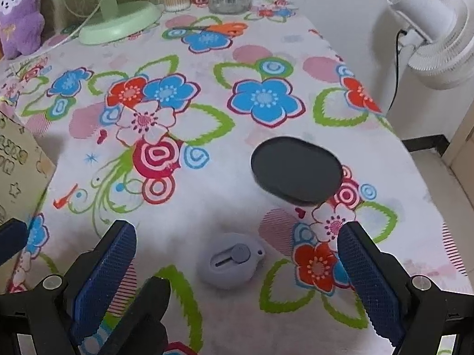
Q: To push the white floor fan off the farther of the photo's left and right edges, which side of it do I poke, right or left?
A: Right
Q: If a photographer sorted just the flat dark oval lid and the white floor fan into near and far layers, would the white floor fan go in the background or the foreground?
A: The background
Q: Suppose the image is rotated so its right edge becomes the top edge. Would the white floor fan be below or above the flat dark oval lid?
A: Above
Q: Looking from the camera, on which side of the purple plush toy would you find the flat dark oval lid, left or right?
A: Right
